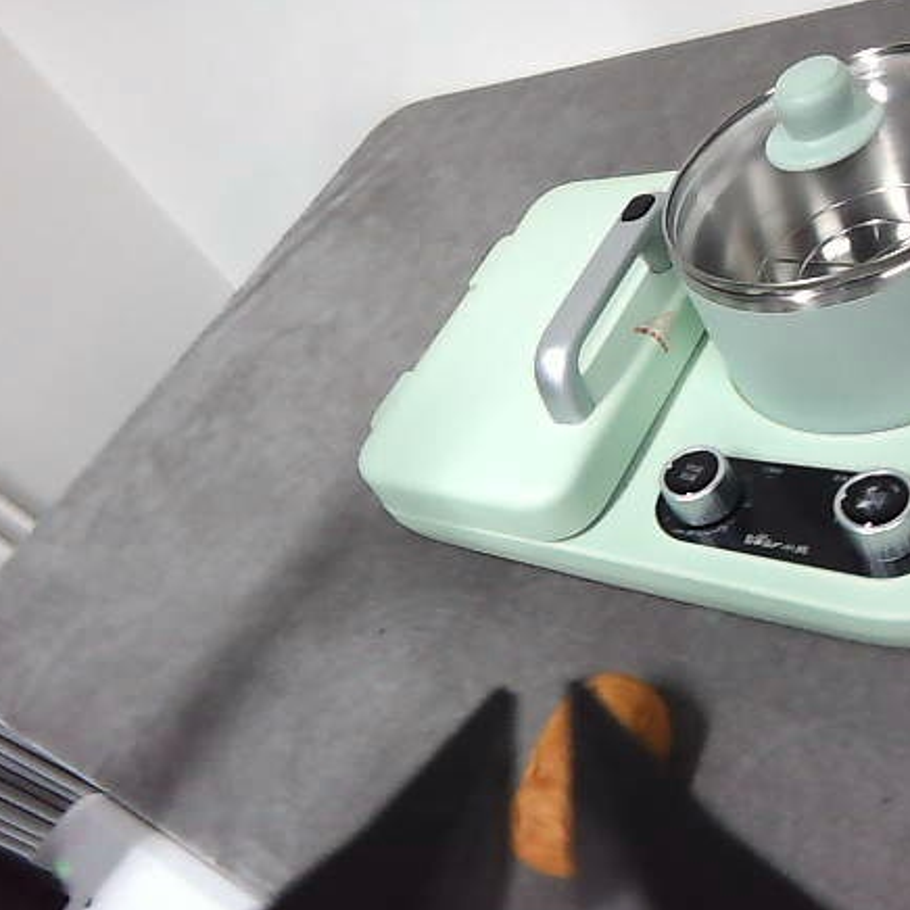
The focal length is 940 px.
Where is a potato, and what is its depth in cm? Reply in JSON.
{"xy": [541, 812], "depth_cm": 39.2}
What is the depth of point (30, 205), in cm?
143.8
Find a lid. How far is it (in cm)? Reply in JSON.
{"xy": [869, 165], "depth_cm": 39.9}
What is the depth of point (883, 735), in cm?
39.2
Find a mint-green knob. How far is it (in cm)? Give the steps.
Location: (827, 113)
Opposite edges: (777, 83), (848, 154)
Span in the image = √((848 − 777)² + (154 − 83)²) = 100 px
Actual span ≈ 4.0 cm
Depth = focal length × actual span / span in the image = 940 × 4.0 / 100 = 37.6 cm
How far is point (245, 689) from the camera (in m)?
0.603
